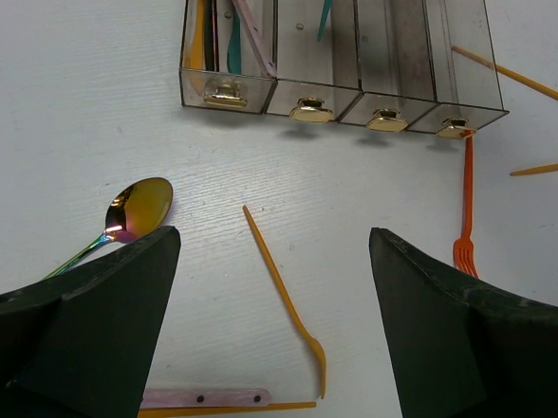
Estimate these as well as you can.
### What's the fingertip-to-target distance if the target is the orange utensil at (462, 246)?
31 cm

